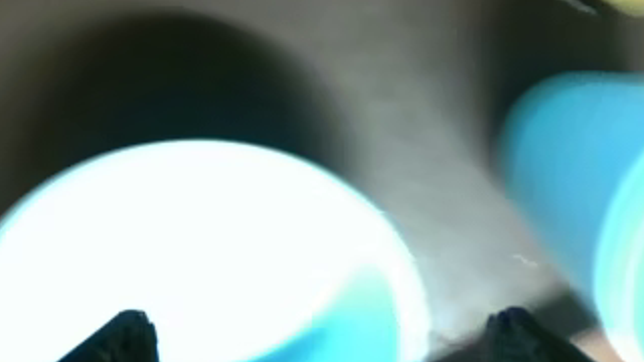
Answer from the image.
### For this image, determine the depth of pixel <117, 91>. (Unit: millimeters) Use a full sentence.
Measured from the camera, pixel <117, 91> is 200 mm away.

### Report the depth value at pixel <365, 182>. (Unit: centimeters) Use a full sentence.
Pixel <365, 182> sits 22.3 cm from the camera.

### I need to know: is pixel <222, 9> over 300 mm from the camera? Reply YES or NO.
NO

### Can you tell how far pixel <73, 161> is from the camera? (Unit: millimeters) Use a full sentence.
Relative to the camera, pixel <73, 161> sits at a depth of 205 mm.

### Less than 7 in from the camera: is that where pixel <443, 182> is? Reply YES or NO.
NO

